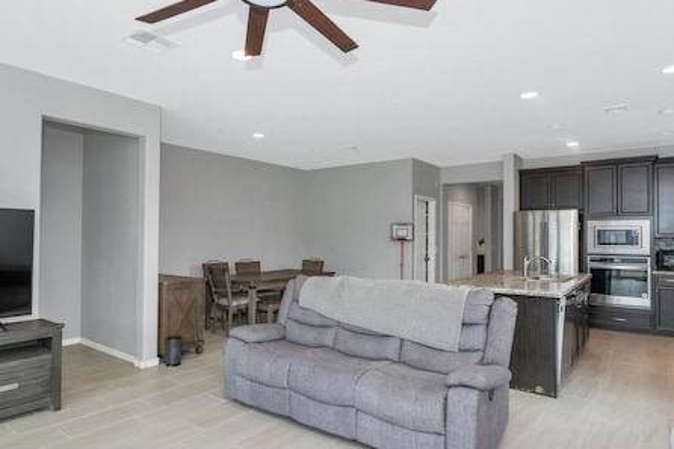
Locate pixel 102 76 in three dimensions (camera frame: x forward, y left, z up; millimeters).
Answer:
(3681, 1989, 1254)

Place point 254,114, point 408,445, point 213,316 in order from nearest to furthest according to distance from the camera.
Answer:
1. point 408,445
2. point 254,114
3. point 213,316

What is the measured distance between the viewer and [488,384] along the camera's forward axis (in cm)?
241

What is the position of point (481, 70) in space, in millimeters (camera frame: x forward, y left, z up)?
(3450, -1151, 1227)

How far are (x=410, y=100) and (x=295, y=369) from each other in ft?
8.99

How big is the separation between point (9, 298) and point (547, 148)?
666 cm

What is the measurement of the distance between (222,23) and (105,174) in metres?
2.99

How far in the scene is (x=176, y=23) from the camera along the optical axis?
9.04ft

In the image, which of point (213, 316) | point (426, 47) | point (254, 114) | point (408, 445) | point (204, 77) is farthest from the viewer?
point (213, 316)

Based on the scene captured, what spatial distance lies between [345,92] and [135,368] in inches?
136

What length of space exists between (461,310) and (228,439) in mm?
1799

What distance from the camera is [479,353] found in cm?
285

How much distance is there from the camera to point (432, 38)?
291cm

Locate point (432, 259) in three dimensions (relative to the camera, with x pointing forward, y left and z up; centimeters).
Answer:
(779, -173, -63)

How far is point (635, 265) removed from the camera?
594 centimetres

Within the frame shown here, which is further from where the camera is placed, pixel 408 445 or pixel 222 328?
pixel 222 328

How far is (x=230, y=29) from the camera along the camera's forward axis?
2819 mm

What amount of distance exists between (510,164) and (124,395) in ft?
19.7

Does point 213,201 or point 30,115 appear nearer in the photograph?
point 30,115

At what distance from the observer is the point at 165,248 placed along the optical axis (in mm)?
6077

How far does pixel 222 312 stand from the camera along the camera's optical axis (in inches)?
250

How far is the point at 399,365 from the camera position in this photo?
10.1 ft

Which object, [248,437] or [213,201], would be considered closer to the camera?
[248,437]
